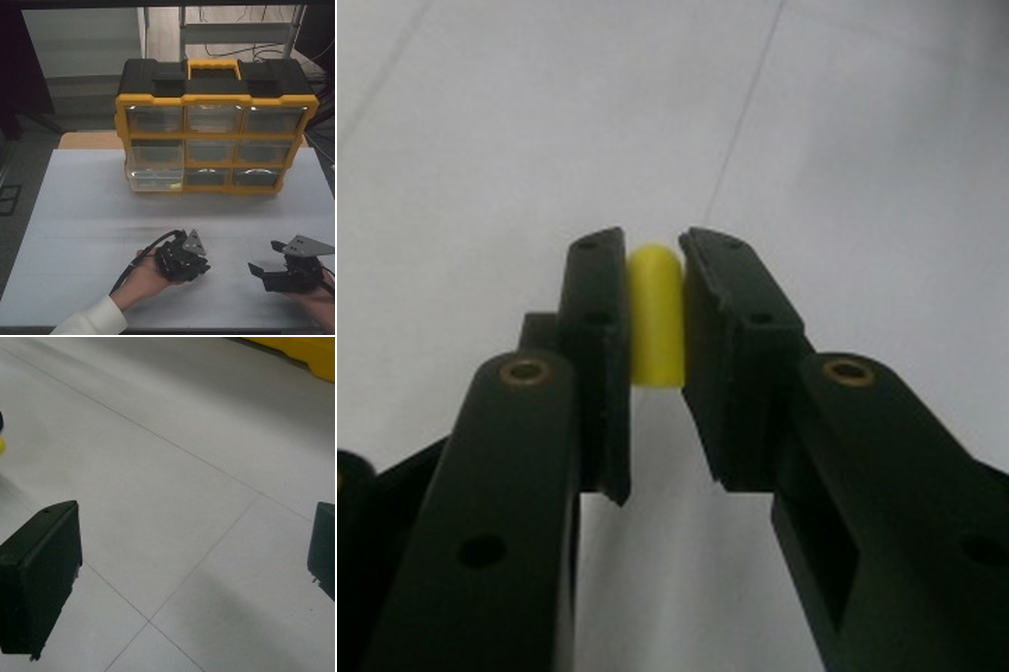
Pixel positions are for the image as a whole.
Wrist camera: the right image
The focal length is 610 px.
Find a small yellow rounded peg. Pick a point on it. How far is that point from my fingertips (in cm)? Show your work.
Where the fingertips would meet: pixel (638, 310), depth ~ 10.8 cm
Small yellow rounded peg: pixel (657, 329), depth ~ 10.2 cm
Ahead = object depth - fingertip depth = 10.2 - 10.8 = -0.6 cm
Right of the fingertips ~ 0.3 cm
Down from the fingertips ~ 0.3 cm
Distance = sqrt(ahead**2 + right**2 + down**2) = sqrt((-0.6)**2 + 0.3**2 + 0.3**2) = 0.7 cm
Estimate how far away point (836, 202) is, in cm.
15.6
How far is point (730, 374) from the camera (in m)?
0.084
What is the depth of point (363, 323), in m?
0.139
